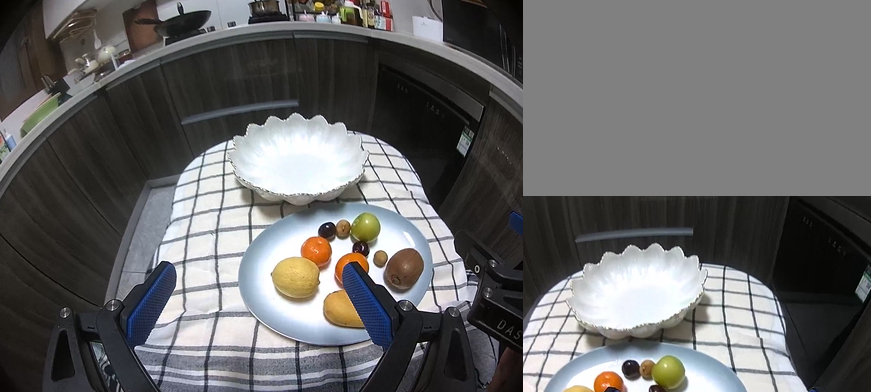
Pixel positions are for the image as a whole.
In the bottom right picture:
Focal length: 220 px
Q1. Need the farther of the white scalloped bowl seen at (636, 296) and the plate seen at (732, 382) from the camera. Answer in a sentence.
A1. The white scalloped bowl sits farther back.

Q2. Could a parallel gripper set to 30 millimetres close around the green apple seen at (669, 371)? Yes or no?
A2. no

Q3. Report the point-to-point distance between the green apple seen at (669, 371) and the plate seen at (732, 382). No need to be exact. Tell me briefly.
A3. Roughly 95 millimetres in a straight line.

